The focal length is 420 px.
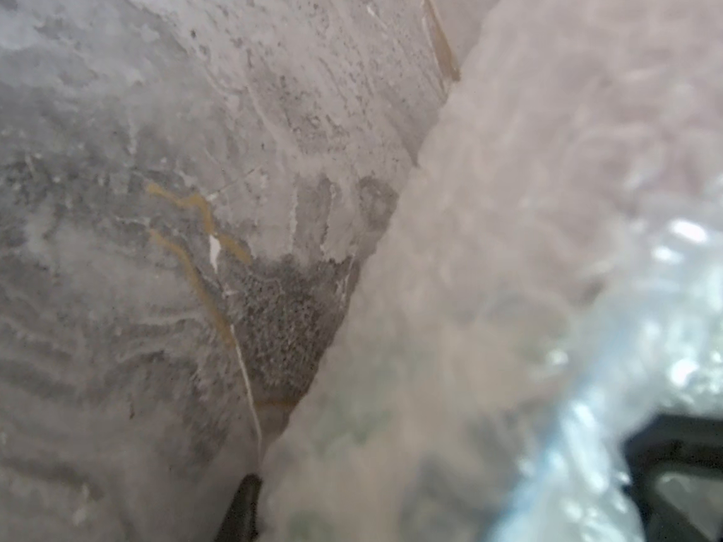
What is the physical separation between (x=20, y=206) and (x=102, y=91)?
26 millimetres

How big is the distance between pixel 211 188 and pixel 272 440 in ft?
0.19

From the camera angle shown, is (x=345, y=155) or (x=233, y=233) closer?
(x=233, y=233)

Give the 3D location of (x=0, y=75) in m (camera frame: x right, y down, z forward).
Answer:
(-0.063, -0.032, 0.065)

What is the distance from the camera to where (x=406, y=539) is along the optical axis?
0.07 metres

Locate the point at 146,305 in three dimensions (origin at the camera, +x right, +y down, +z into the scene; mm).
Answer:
(-44, 7, 83)

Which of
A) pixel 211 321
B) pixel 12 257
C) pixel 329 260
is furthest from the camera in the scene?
pixel 329 260

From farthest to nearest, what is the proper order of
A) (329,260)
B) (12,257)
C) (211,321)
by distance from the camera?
(329,260) → (211,321) → (12,257)

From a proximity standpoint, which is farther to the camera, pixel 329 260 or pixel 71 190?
pixel 329 260

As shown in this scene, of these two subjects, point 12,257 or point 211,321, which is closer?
point 12,257

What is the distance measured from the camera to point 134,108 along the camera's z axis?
81 millimetres

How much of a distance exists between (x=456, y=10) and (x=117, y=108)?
0.437 feet

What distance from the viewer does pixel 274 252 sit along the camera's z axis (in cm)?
10.5

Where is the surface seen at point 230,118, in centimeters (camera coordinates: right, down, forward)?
(-3.1, -3.4, 9.6)

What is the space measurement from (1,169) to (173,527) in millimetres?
74

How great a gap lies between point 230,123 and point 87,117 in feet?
0.10

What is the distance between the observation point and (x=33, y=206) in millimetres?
69

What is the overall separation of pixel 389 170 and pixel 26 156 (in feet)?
0.32

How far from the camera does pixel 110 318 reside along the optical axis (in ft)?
0.26

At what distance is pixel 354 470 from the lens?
0.08 meters

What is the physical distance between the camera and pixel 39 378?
70 mm

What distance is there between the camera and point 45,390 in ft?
0.23

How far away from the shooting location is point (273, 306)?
104 millimetres
